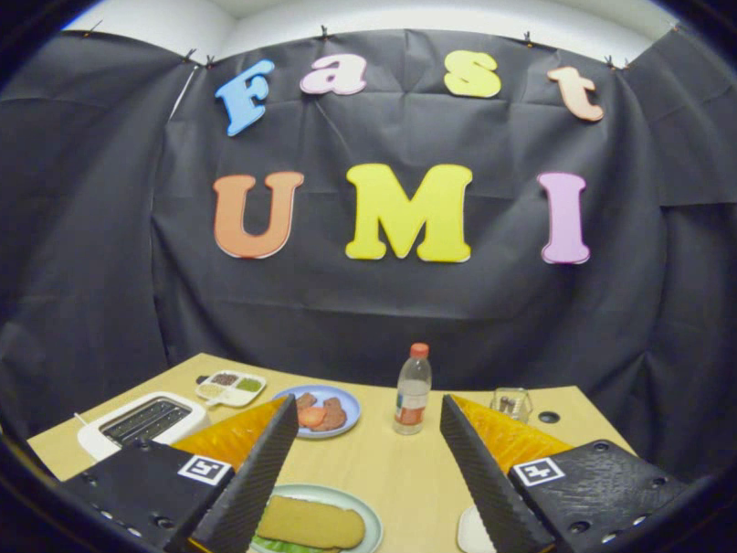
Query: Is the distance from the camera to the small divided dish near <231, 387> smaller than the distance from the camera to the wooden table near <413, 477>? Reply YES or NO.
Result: NO
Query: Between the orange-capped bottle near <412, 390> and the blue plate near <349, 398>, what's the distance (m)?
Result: approx 0.197 meters
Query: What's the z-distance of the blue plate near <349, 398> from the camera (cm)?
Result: It's roughly 62.9 centimeters from the lens.
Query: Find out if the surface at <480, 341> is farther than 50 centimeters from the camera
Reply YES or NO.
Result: YES
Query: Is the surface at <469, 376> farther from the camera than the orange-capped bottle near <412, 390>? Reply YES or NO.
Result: YES
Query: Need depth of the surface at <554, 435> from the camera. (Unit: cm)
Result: Maybe 43.5 centimeters.
